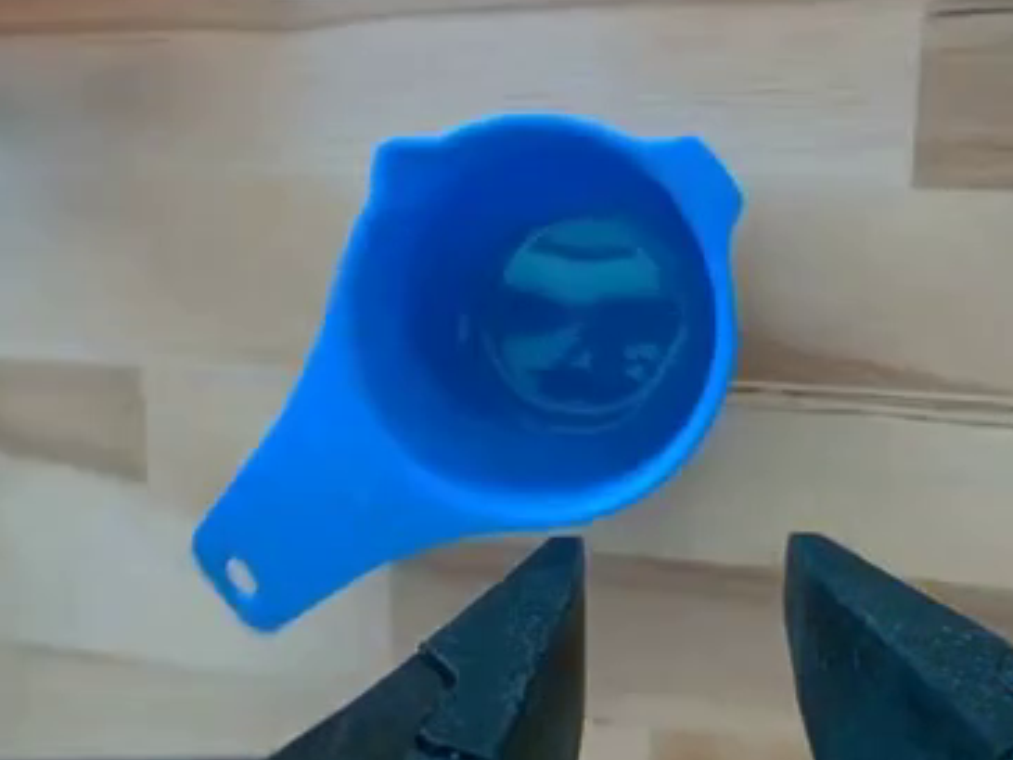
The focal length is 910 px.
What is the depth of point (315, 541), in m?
0.189
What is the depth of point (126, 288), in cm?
23.4
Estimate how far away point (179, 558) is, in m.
0.244
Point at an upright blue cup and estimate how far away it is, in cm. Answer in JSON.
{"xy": [541, 343], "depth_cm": 21.4}
